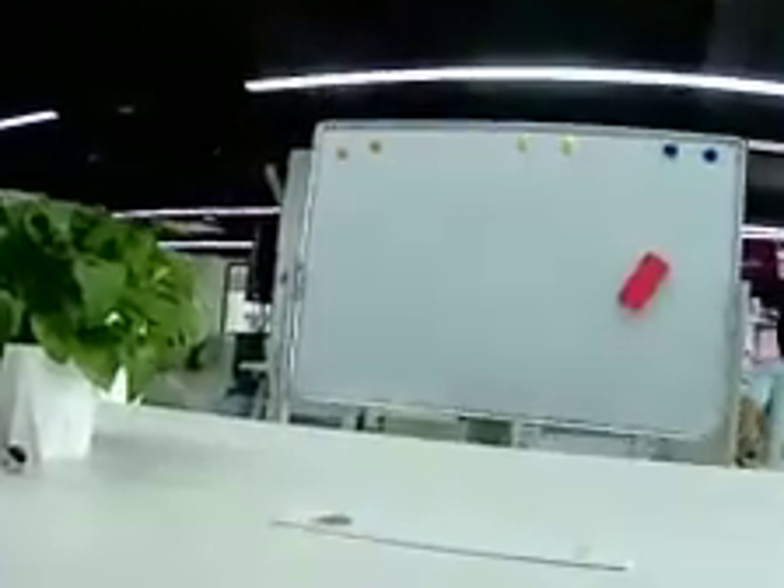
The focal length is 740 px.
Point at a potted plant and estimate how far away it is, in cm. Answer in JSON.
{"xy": [57, 292], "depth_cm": 66.1}
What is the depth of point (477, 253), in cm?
145.0
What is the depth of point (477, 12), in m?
3.50
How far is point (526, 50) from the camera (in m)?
3.93
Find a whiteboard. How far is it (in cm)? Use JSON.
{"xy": [467, 250], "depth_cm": 145.3}
